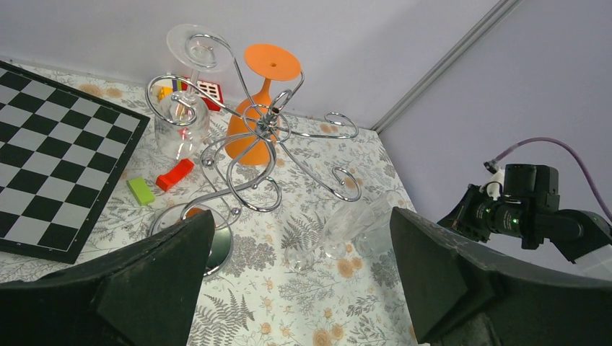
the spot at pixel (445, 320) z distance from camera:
9.1 centimetres
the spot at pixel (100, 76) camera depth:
64.9 centimetres
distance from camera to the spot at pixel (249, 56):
39.0 centimetres
